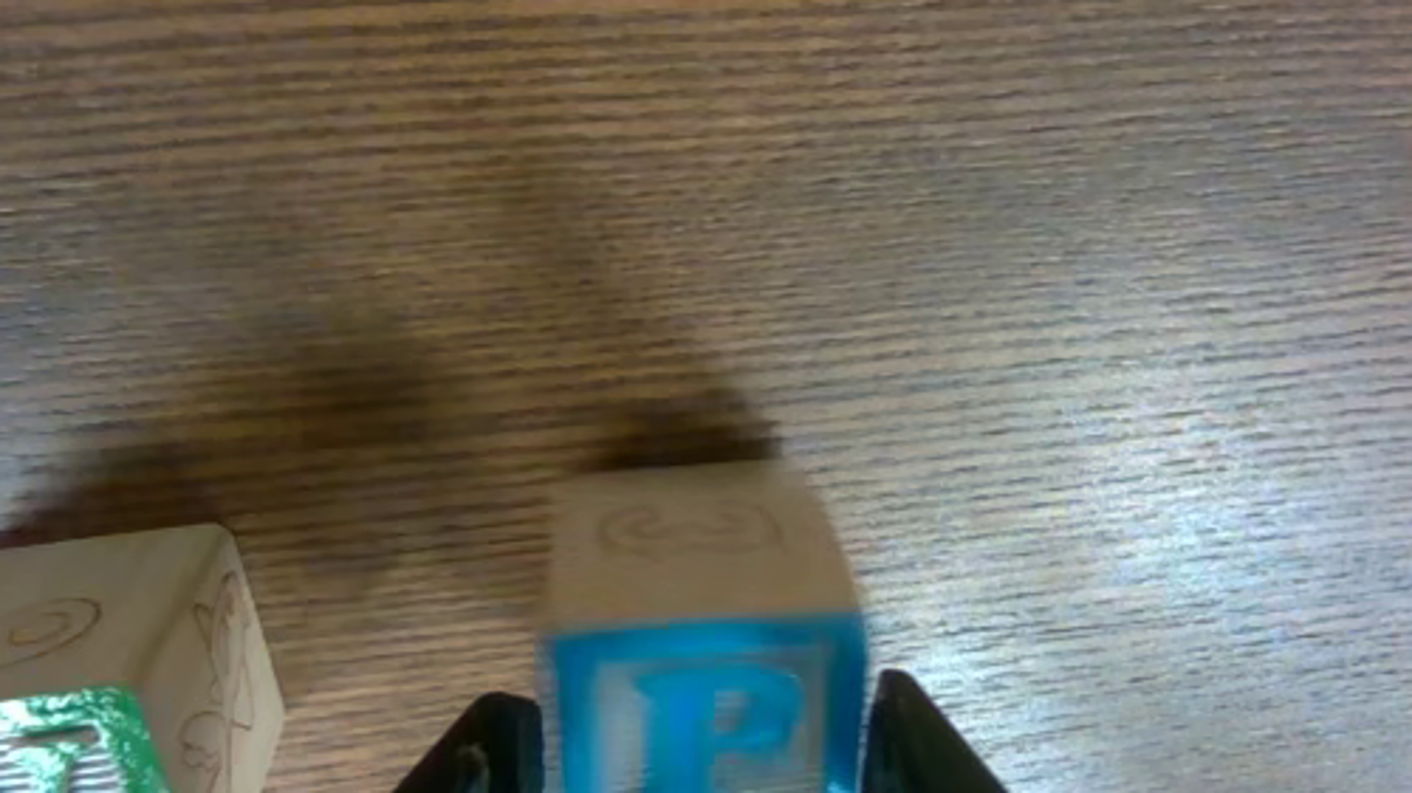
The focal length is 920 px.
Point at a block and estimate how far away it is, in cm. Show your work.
Location: (704, 625)
Edge pixels: (554, 673), (863, 640)
Size in pixels = sqrt((863 - 554)**2 + (673 - 640)**2) = 311 px
Actual size ~ 2.9 cm
Depth = focal length * actual size / size in pixels = 920 * 2.9 / 311 = 8.6 cm
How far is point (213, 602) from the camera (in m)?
0.101
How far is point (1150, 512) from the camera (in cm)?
12.7
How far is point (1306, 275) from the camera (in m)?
0.117
